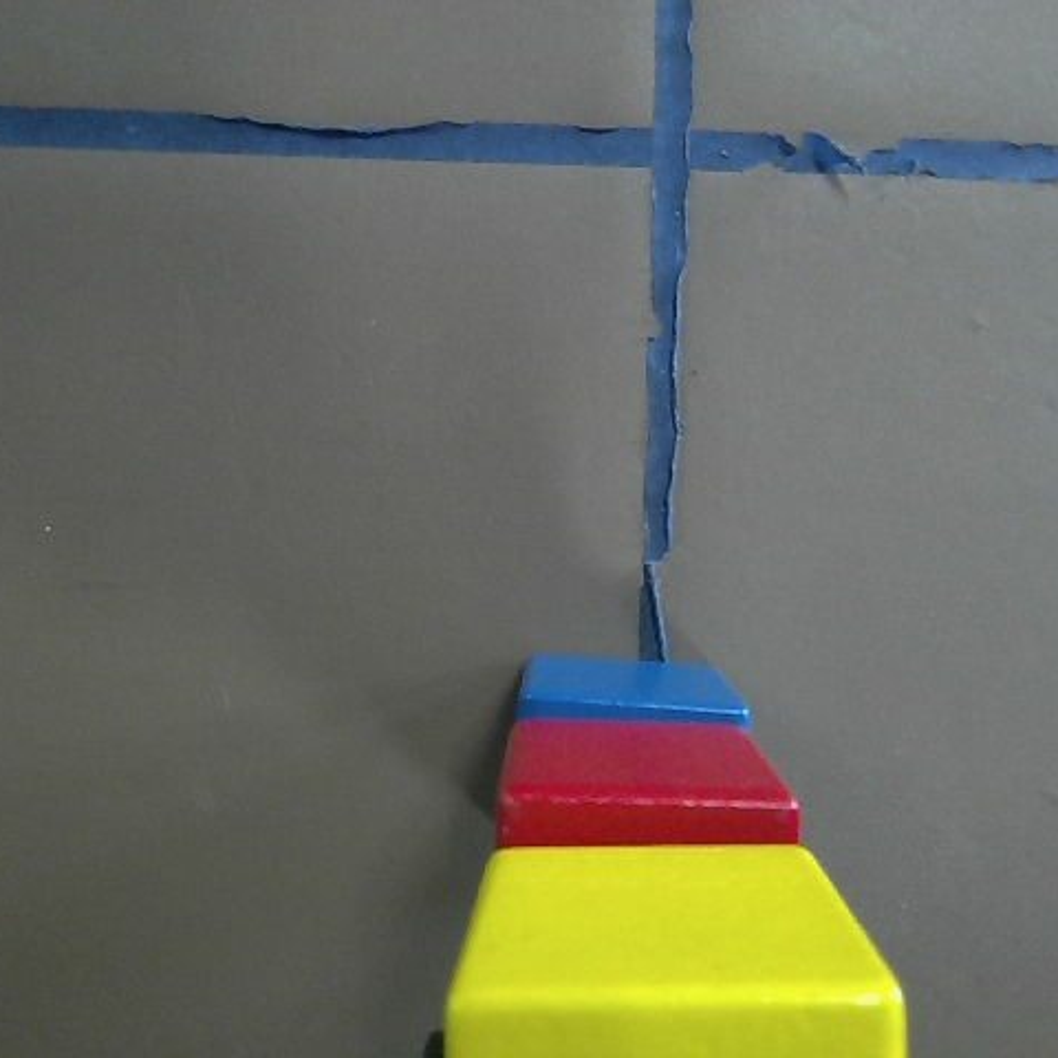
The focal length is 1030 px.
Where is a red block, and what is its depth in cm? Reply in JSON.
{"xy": [580, 781], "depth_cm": 17.7}
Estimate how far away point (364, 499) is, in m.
0.264
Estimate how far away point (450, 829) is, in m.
0.270
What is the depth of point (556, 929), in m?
0.130
